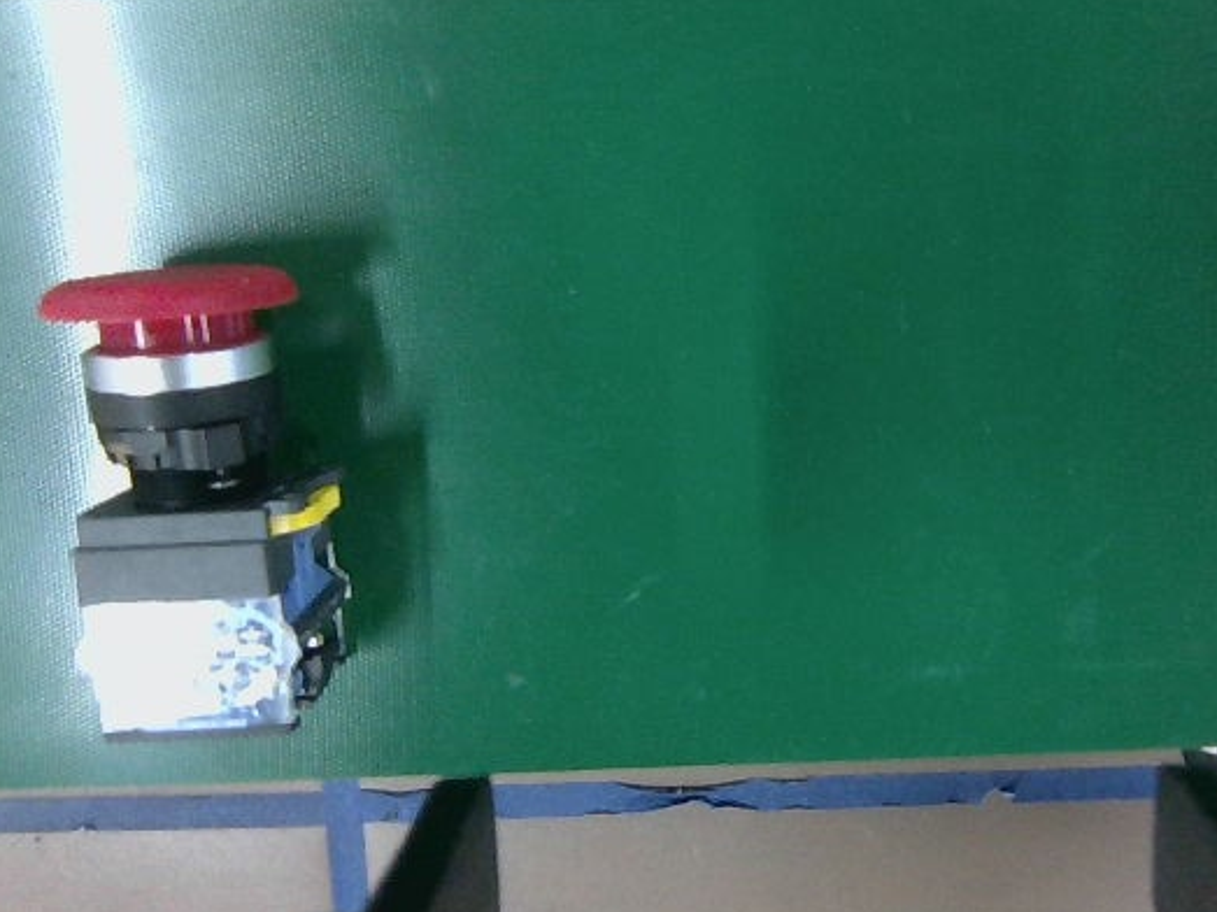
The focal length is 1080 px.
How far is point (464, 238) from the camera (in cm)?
20.0
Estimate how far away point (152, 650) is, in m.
0.185
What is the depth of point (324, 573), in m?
0.197
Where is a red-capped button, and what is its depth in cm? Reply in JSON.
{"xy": [178, 308], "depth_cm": 17.7}
